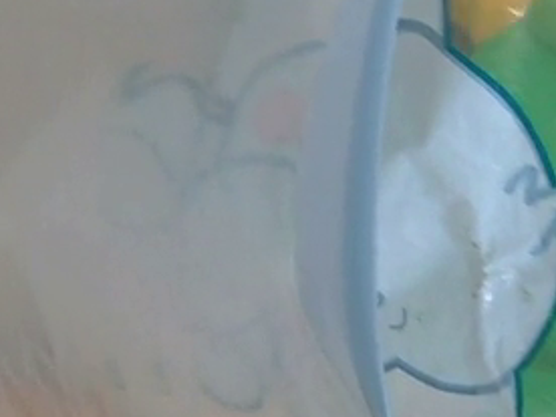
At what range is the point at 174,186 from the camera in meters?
0.369

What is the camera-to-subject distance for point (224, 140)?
0.367 metres

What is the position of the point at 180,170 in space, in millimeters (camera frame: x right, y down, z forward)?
(-43, -17, 370)

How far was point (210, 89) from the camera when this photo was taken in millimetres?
374

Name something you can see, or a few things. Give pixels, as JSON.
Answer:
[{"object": "zipper", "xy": [357, 168]}]

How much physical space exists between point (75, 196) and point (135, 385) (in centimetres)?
8.7

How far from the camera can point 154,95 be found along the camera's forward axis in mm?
374

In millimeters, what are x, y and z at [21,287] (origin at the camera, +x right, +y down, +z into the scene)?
(-107, 33, 348)

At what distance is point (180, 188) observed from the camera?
368 mm

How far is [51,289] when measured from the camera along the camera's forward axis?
13.81 inches

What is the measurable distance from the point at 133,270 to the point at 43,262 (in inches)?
1.47

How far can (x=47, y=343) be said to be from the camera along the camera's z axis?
0.345 metres

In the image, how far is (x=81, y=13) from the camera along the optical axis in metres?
0.375
